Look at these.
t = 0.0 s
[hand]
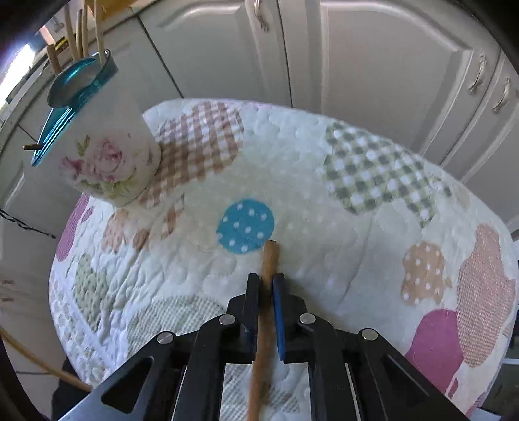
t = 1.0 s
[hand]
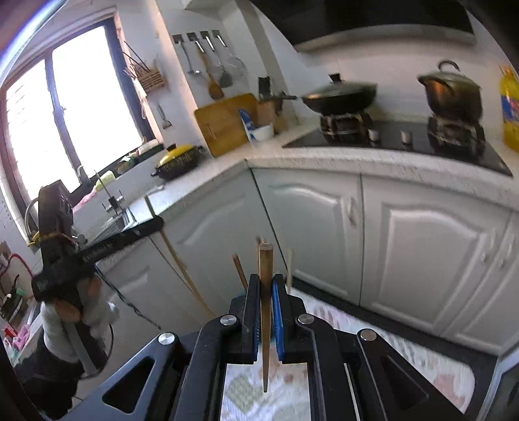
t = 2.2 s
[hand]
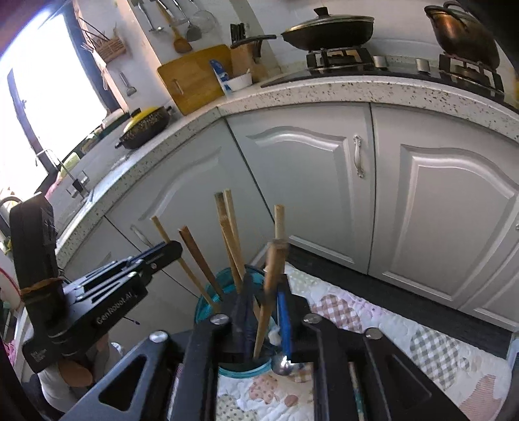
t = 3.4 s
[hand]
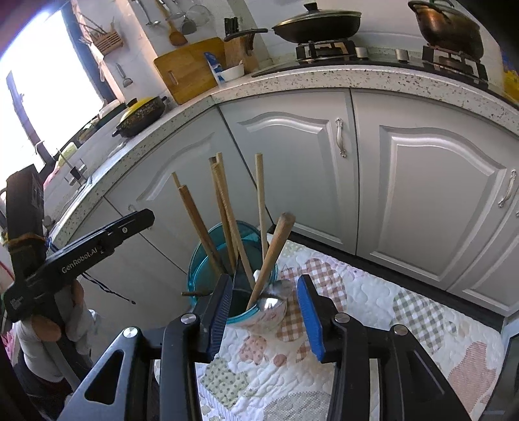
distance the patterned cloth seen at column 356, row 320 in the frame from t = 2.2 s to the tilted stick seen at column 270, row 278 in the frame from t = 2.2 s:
22.4 cm
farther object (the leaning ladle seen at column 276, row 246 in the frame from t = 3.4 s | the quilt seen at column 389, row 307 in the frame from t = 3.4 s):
The quilt
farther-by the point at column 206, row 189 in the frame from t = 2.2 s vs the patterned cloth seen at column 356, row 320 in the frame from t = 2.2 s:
36.3 cm
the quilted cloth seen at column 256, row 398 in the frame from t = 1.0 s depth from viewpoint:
29.3 cm
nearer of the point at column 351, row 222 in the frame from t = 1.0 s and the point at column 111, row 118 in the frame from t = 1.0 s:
The point at column 351, row 222 in the frame from t = 1.0 s
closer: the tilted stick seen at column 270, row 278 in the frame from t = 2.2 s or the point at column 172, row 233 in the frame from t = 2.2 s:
The tilted stick seen at column 270, row 278 in the frame from t = 2.2 s
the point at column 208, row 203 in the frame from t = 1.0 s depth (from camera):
69.3 cm
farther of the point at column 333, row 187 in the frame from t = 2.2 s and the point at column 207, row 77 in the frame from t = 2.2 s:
The point at column 207, row 77 in the frame from t = 2.2 s
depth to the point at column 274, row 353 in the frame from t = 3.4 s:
25.9 cm
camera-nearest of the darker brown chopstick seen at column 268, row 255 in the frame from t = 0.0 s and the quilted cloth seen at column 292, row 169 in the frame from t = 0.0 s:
The darker brown chopstick
